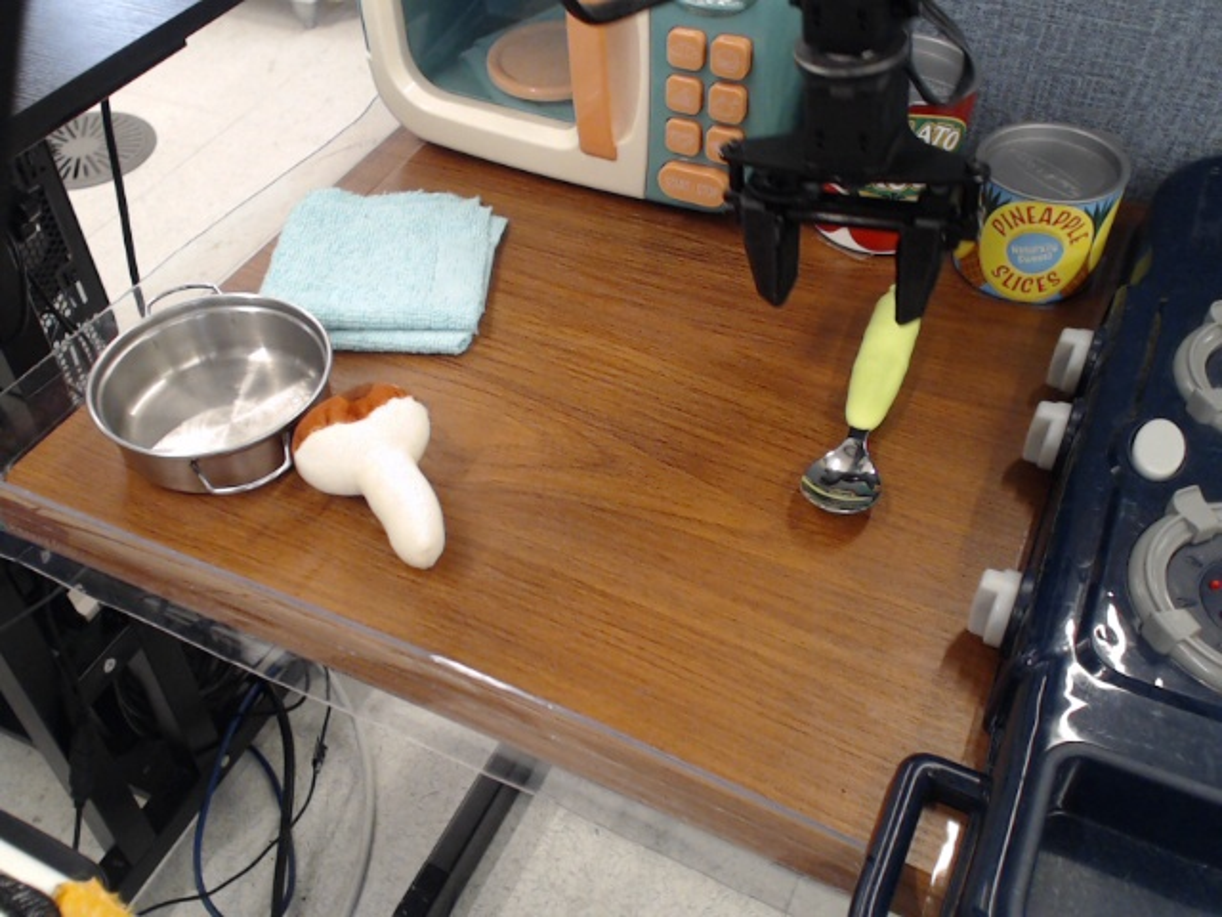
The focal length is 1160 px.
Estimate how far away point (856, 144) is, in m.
0.421
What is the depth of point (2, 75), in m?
0.138
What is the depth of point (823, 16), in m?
0.393
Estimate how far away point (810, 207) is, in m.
0.456
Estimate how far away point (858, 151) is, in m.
0.423
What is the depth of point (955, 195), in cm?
43.3
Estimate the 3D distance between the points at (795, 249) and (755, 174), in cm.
4.5
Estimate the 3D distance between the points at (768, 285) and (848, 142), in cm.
7.7
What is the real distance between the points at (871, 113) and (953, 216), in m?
0.053
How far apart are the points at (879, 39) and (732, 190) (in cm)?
9.4
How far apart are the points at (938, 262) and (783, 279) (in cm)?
6.9
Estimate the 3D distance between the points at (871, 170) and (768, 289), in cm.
7.3
